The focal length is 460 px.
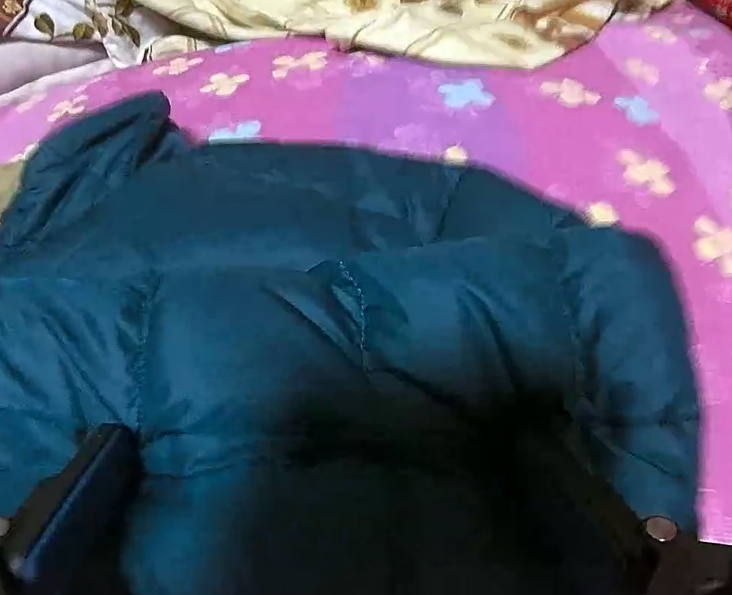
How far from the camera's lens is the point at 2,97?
37.8 cm

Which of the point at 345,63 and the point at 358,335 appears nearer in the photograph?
the point at 358,335

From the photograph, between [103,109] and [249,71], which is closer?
[103,109]

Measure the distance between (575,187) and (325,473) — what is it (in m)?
0.205

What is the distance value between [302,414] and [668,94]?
1.298 feet

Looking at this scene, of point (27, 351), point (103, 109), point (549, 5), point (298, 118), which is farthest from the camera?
point (549, 5)

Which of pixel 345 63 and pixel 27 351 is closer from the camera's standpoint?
pixel 27 351

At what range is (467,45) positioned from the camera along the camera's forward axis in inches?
12.99

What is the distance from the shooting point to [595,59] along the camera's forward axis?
339 millimetres

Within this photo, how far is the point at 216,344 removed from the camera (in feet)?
0.406

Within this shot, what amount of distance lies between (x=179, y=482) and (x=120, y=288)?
0.247 ft

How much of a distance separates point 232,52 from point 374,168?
26.8 centimetres

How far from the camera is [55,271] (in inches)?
6.05

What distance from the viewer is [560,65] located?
326 millimetres

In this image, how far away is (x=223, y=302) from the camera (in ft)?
0.436

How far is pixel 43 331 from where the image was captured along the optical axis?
0.137 metres

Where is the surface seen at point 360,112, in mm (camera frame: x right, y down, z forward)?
(-2, -119, 279)

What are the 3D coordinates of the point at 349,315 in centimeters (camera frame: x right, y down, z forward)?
(-0.5, 0.5, 13.1)

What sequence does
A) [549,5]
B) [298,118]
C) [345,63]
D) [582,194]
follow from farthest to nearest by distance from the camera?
[549,5], [345,63], [298,118], [582,194]

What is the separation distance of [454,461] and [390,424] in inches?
0.77

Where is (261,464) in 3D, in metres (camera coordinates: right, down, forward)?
(-0.026, 0.043, 0.110)

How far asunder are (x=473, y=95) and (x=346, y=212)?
0.594ft

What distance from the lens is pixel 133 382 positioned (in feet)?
0.423
